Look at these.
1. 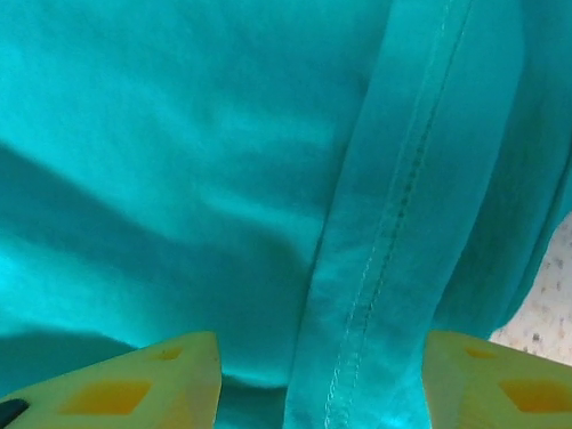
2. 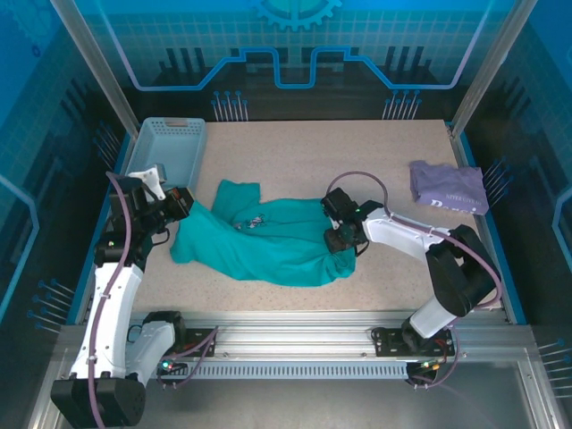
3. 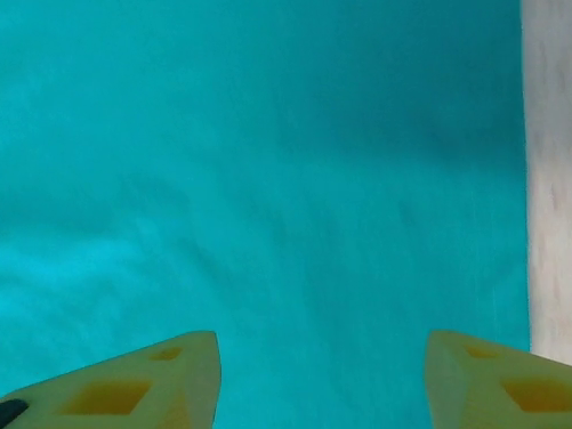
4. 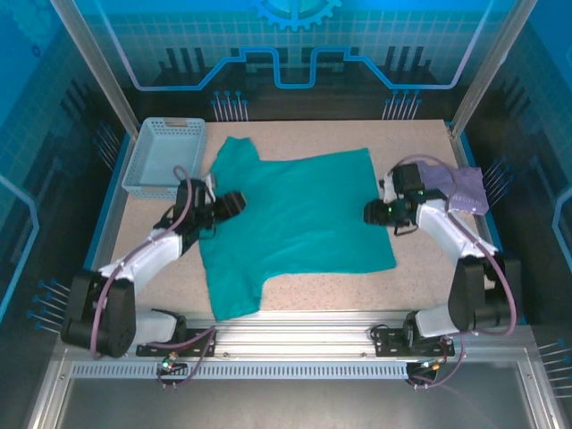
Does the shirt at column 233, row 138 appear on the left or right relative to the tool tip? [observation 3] Left, that's it.
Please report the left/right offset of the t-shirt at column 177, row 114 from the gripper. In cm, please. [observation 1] Around 3.2 cm to the left.
